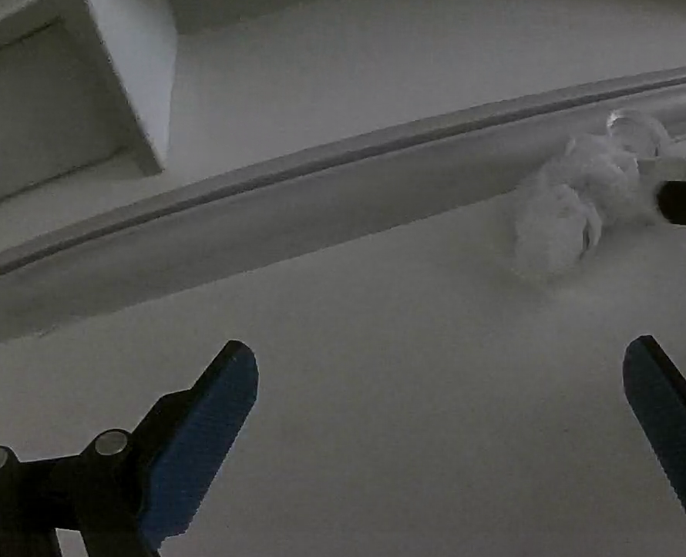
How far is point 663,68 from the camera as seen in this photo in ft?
0.761

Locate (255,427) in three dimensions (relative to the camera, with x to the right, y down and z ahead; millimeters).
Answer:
(-32, 52, 158)

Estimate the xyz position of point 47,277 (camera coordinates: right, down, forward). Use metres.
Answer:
(-0.149, 0.005, 0.204)

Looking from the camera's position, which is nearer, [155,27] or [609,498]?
[609,498]

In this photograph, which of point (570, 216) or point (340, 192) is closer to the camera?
point (570, 216)

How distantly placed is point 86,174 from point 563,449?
25.9 cm

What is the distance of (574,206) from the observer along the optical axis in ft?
0.491

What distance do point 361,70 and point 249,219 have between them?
0.116 meters

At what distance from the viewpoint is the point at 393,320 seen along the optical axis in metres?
0.172

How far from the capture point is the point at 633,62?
0.236 m

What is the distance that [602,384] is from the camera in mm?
147

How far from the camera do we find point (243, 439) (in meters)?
0.157

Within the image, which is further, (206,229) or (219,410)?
(206,229)

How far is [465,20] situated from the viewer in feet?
0.896

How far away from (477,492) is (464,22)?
0.908 ft

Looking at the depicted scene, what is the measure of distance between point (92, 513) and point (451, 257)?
155 millimetres

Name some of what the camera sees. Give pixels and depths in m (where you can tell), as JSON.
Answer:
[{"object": "clear plastic cup", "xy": [633, 132]}, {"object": "white desk", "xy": [433, 521], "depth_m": 0.135}]

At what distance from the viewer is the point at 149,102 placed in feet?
0.698
